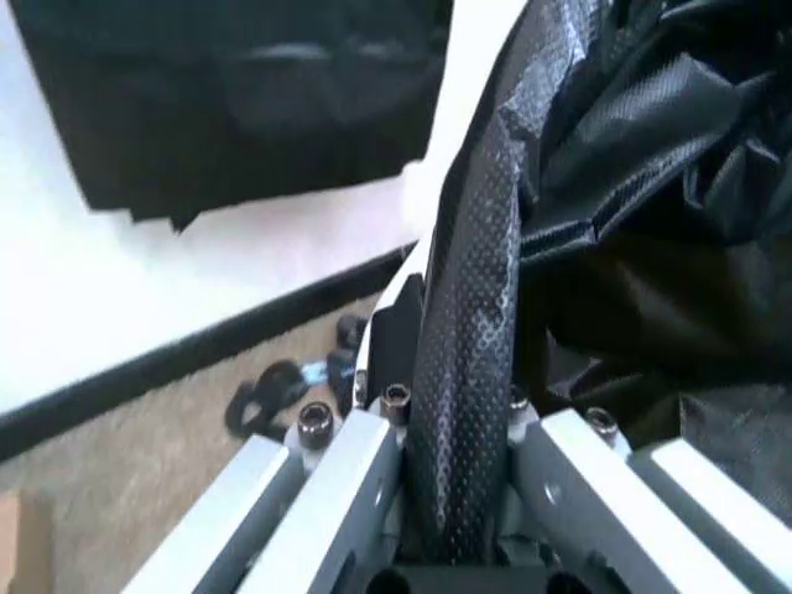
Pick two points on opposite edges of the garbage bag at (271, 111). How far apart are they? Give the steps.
Physical span ≈ 31.3 cm
Opposite edges: (52, 111), (433, 111)
Span in the image = 433 - 52 = 381 px
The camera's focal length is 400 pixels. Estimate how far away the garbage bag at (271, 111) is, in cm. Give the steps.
Distance from the camera = focal length × physical span / span in the image = 400 × 31.3 / 381 = 32.9 cm
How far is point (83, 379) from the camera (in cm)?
46.6
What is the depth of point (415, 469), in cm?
8.9
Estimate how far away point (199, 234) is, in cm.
44.5
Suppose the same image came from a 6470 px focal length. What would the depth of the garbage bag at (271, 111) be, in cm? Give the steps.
Distance from the camera = focal length × physical span / span in the image = 6470 × 31.3 / 381 = 531.5 cm
